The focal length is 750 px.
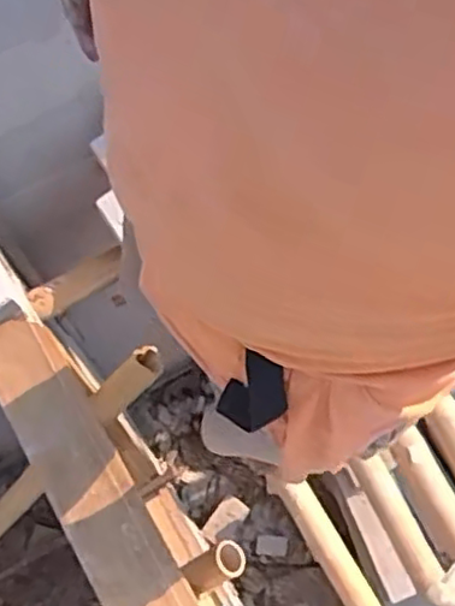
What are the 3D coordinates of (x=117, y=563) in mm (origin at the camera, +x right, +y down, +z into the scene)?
(-150, 357, 1049)

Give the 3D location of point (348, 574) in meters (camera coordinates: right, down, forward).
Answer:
(0.209, 0.468, 1.304)

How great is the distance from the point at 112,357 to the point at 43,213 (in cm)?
97.0

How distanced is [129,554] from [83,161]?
3.036 ft

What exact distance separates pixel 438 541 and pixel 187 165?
1.160m

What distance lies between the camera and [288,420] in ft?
1.585

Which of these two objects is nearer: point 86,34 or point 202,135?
point 202,135

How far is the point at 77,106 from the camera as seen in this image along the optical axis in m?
1.638

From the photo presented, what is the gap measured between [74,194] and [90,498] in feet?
2.698

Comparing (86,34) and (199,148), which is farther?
(86,34)

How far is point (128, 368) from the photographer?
1.274m

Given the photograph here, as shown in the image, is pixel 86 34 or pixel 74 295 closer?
pixel 86 34

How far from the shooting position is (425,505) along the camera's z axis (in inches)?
52.11

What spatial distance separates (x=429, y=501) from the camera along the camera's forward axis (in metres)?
1.323

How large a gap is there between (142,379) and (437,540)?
0.575m

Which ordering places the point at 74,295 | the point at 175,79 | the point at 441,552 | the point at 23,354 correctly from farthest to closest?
1. the point at 74,295
2. the point at 441,552
3. the point at 23,354
4. the point at 175,79

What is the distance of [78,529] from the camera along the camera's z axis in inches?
41.76

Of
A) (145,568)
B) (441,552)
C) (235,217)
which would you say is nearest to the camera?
(235,217)

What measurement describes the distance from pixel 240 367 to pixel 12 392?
72.2 cm

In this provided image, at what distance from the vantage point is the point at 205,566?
1.236 meters

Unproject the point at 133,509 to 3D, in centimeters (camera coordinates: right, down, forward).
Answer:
(-13.1, 28.7, 106.4)

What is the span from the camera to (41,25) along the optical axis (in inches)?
48.40

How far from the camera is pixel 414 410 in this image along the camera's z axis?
487mm
